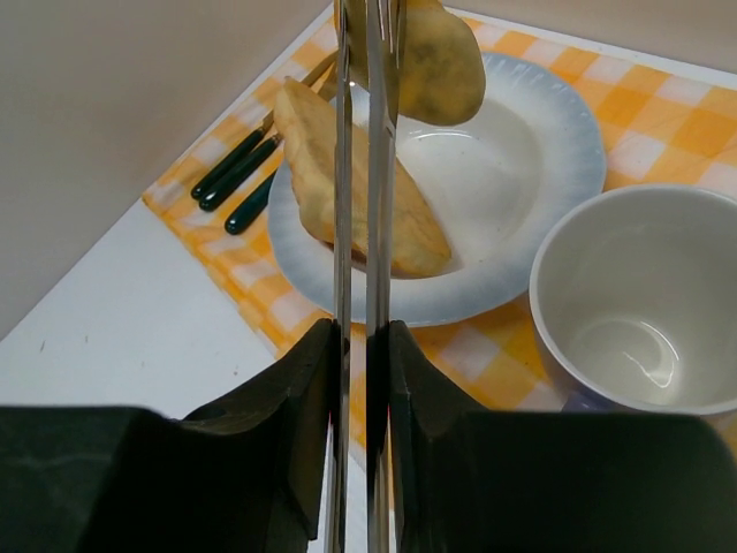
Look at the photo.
**How far is the fingertip position from the white mug seen at <645, 301>, in meters? Format: JSON**
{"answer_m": 0.140}

**To grab the white plate seen at <507, 197>, do I steer left or right? Format: JSON**
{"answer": "right"}

**Along the gripper's pointing direction, would the white plate seen at <507, 197> lie beyond a 0.33m advance? Format: JSON**
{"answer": false}

